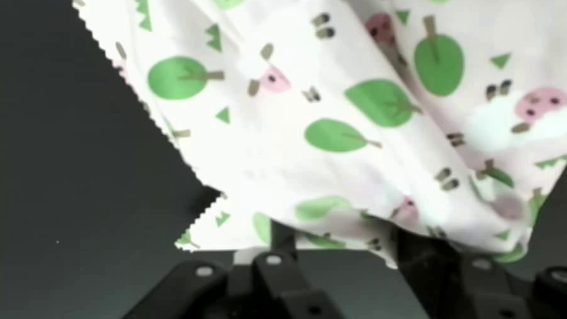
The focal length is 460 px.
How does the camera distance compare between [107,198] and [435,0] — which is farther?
[107,198]

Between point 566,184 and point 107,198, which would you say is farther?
point 107,198

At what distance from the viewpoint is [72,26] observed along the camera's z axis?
15.1 cm

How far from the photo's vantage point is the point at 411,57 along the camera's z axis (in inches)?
5.14

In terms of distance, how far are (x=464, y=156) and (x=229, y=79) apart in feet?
0.235

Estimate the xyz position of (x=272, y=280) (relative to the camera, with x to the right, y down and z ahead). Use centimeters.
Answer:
(-0.3, 3.0, 11.4)

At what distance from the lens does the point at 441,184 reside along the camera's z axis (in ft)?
0.416

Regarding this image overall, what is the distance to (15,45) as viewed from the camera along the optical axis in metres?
0.158

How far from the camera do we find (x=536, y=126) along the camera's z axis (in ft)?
0.440

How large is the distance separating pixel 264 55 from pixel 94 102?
0.248 ft

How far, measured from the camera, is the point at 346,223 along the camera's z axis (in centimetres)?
14.6

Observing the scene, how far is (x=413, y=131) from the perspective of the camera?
124 mm

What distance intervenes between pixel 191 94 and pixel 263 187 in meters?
0.035

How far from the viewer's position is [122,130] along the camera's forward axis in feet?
0.571

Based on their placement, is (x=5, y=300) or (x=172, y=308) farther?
(x=5, y=300)

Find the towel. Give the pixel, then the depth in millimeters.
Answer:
[325, 88], 126 millimeters

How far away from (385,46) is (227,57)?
4.4 centimetres

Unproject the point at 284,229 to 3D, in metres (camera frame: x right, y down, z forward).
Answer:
(0.000, 0.023, 0.149)
